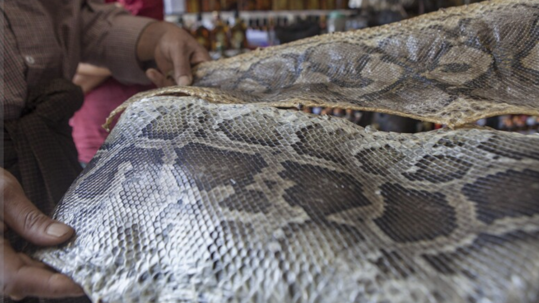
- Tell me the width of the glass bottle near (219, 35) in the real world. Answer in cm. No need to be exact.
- 8 centimeters
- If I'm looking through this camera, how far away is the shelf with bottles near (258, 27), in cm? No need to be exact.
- 341 centimeters
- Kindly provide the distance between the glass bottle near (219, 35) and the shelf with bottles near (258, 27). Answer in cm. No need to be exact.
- 28 centimeters
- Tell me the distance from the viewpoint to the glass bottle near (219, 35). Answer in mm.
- 3220 millimeters
